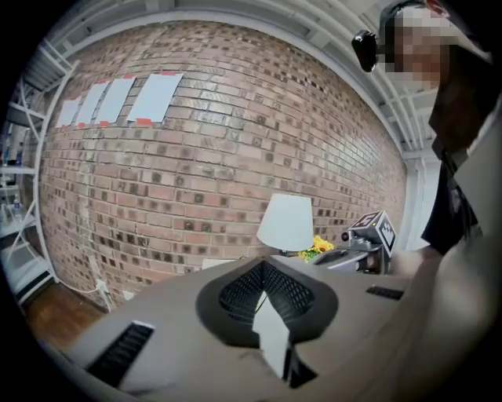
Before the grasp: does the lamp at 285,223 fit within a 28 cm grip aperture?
Yes
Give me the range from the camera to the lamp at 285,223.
Roughly 14.0 in from the viewpoint.
